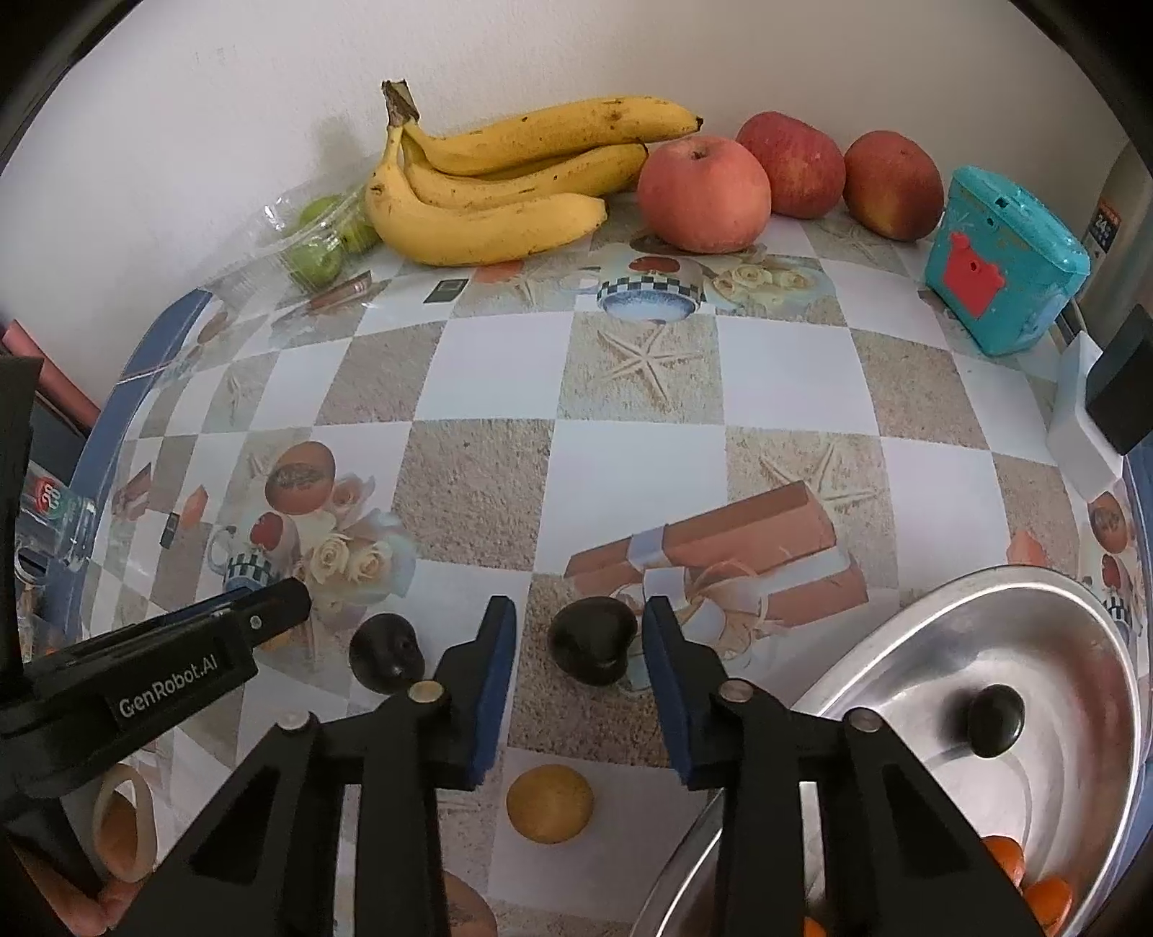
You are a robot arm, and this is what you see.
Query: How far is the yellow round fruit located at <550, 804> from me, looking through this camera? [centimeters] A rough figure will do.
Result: Approximately 10 centimetres.
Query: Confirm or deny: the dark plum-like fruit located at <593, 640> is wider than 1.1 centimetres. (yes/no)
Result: yes
